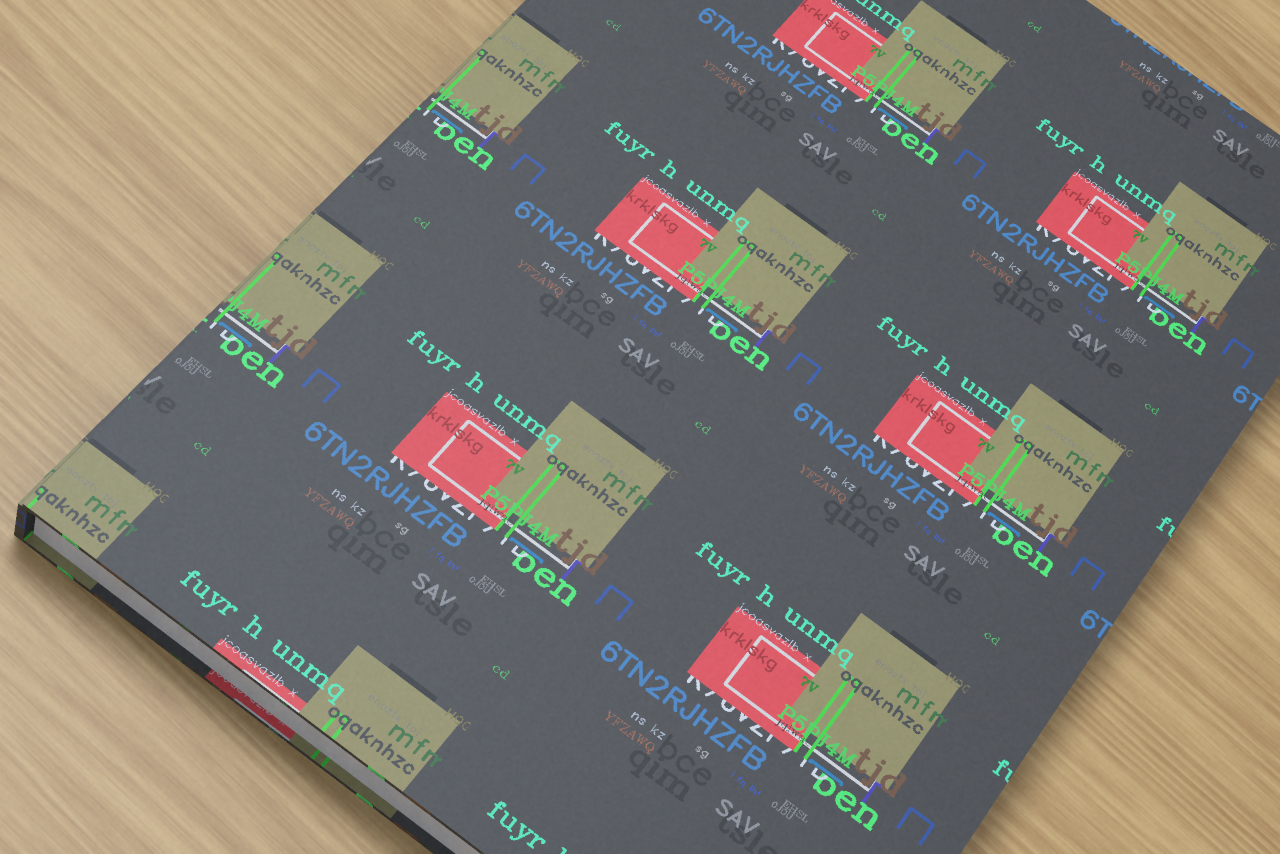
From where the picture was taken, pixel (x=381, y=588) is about 480 millimeters away.
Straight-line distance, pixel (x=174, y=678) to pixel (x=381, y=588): 38 millimeters.
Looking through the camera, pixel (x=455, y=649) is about 477 millimeters away.
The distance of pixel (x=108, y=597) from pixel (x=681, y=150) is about 144 millimeters.
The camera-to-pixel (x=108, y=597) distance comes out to 479 millimeters.
